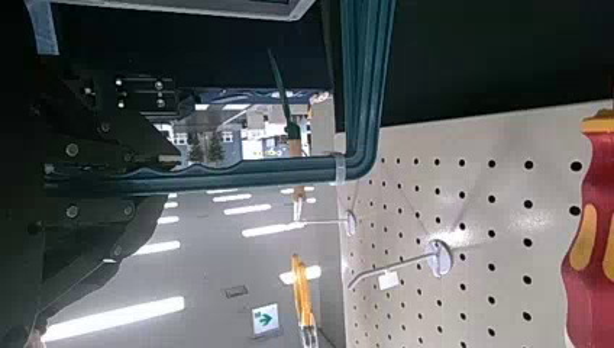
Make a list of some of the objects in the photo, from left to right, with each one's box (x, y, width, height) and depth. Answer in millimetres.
1. green exit sign: [252, 303, 27, 33]; 3020 mm
2. white pegboard: [337, 102, 273, 246]; 245 mm
3. metal pegboard hook: [348, 239, 105, 51]; 309 mm

